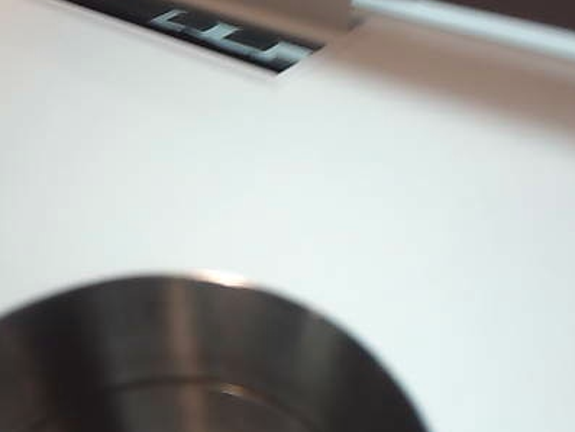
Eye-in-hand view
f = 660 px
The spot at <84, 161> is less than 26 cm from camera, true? No.
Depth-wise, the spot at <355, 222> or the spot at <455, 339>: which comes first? spot at <455, 339>
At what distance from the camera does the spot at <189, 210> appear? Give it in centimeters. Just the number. 37.6
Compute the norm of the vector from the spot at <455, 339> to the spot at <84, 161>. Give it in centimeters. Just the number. 25.8
